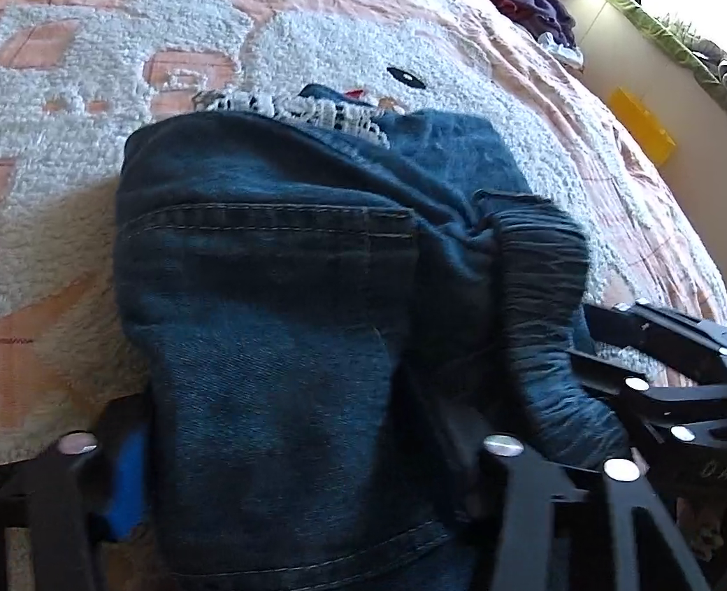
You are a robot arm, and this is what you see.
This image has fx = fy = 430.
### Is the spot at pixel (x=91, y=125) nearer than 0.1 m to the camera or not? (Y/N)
N

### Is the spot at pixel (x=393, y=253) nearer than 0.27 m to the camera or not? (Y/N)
Y

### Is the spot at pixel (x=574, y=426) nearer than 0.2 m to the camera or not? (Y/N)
Y

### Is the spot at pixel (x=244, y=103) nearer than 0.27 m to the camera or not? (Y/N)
Y

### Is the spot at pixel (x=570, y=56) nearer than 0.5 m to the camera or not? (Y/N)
N

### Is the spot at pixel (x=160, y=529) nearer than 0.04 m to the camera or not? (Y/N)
N

